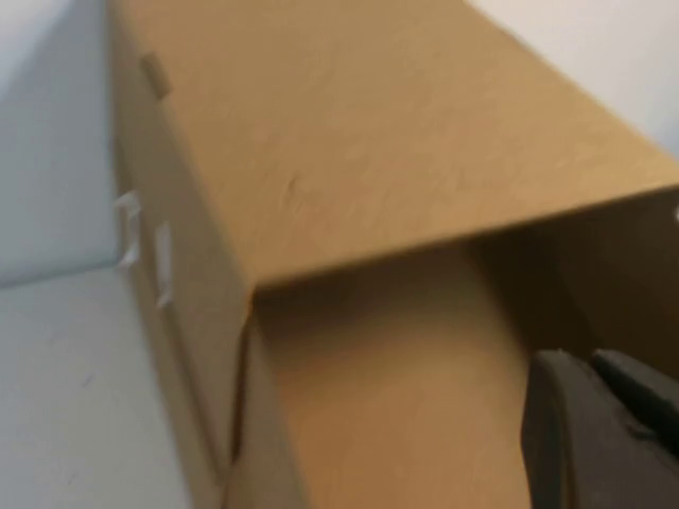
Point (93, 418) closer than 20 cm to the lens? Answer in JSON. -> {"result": false}
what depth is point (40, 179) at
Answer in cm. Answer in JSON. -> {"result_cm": 40.8}
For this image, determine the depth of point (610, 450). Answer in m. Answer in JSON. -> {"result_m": 0.075}
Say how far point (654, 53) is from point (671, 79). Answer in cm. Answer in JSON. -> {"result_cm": 4.8}
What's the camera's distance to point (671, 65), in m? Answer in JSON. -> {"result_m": 0.572}
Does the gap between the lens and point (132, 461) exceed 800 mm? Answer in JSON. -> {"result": false}
